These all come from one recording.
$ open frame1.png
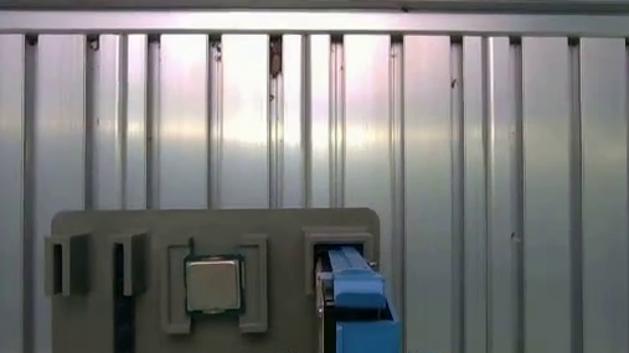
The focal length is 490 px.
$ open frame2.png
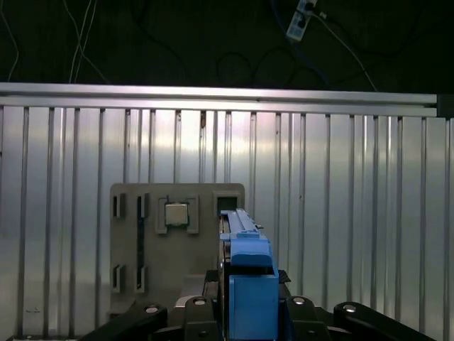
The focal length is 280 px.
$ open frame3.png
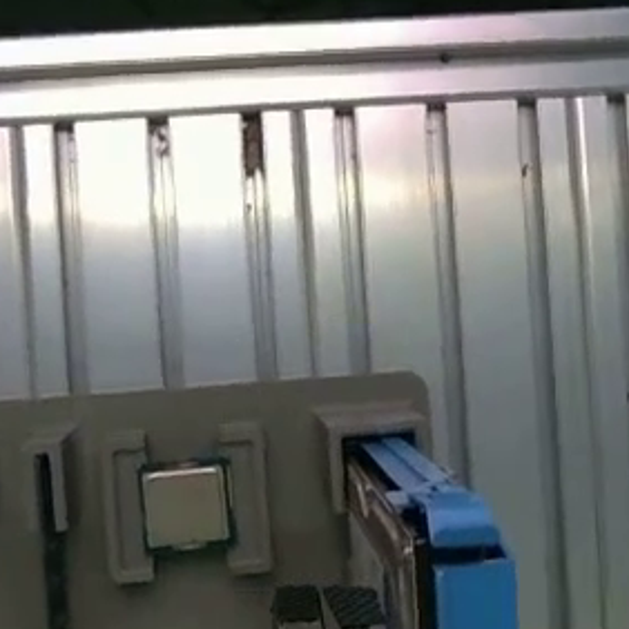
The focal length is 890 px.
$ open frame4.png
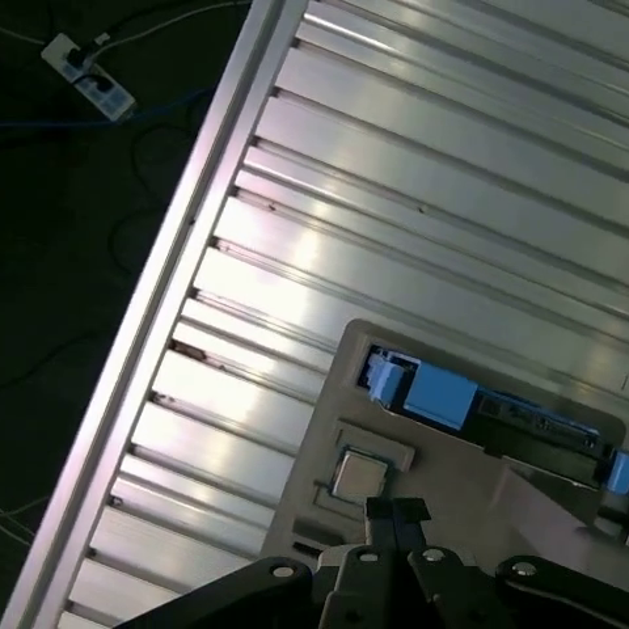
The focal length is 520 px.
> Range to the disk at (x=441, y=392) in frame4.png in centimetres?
The camera is 21.7 cm from the disk at (x=441, y=392) in frame4.png.
